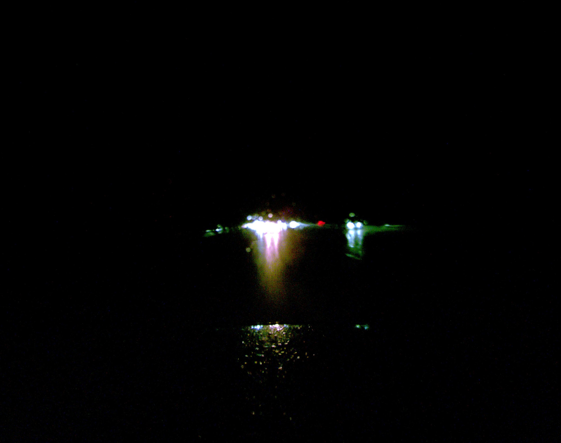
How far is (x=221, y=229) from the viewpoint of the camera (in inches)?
1222

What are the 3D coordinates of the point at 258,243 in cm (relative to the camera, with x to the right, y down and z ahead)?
(-187, 164, 1600)

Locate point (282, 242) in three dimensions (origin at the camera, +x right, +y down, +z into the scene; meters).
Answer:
(0.10, 1.54, 15.86)

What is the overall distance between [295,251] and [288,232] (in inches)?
711

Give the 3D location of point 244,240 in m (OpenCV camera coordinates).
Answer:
(-3.79, 1.72, 20.19)

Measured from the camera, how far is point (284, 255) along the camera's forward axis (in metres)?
9.93

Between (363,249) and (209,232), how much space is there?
702 inches

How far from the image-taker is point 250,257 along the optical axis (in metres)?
9.87

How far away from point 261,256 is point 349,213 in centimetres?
749

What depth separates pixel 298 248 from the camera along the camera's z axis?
12.1 m

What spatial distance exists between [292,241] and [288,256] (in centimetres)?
714

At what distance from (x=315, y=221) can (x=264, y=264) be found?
5.50m

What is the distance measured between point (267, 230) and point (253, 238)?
33.4 ft

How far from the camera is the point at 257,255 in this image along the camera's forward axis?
34.5 feet

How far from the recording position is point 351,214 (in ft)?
9.62

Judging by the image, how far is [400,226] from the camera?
24.4m

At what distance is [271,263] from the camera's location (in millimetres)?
8004

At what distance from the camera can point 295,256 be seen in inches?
377
